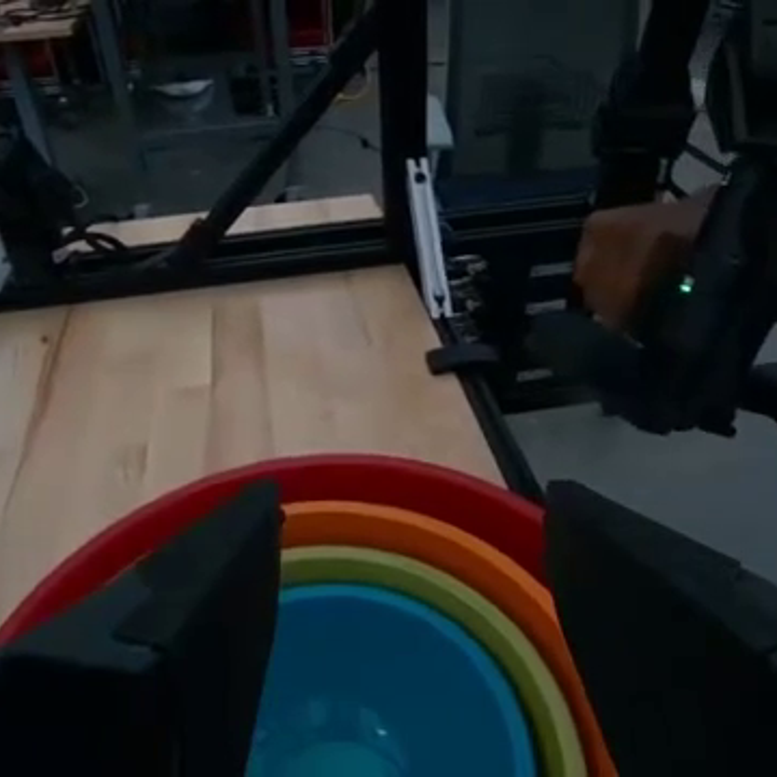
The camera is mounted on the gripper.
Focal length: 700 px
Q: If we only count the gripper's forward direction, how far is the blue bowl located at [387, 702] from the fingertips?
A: Approx. 13.6 centimeters.
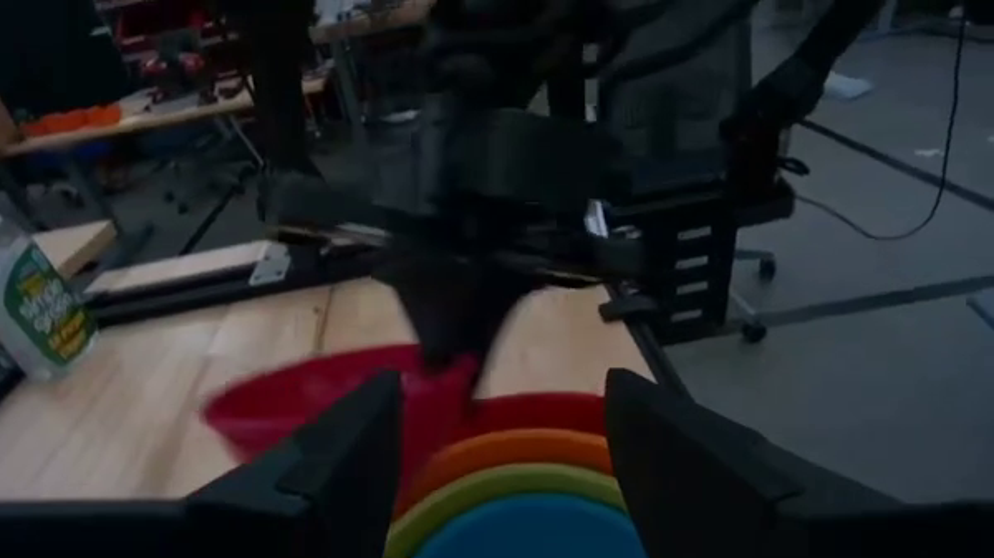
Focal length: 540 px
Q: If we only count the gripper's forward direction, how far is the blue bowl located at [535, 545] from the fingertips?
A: Approx. 14.3 centimeters.
